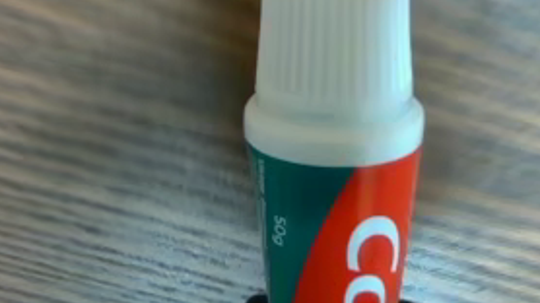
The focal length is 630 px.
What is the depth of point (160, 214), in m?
0.11
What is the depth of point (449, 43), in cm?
10.1
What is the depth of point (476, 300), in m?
0.11
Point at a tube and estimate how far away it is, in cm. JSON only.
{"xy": [331, 115], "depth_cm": 6.8}
